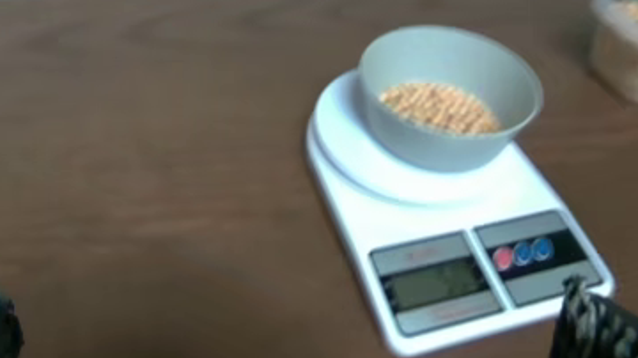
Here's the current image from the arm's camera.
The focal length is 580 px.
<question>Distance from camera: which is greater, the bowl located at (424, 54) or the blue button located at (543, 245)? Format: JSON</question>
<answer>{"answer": "bowl"}</answer>
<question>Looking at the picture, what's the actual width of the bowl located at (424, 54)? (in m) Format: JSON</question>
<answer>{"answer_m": 0.115}</answer>
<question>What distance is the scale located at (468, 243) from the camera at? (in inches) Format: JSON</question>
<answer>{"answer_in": 14.1}</answer>
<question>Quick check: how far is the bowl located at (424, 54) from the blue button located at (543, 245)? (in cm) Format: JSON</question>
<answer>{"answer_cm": 15.6}</answer>
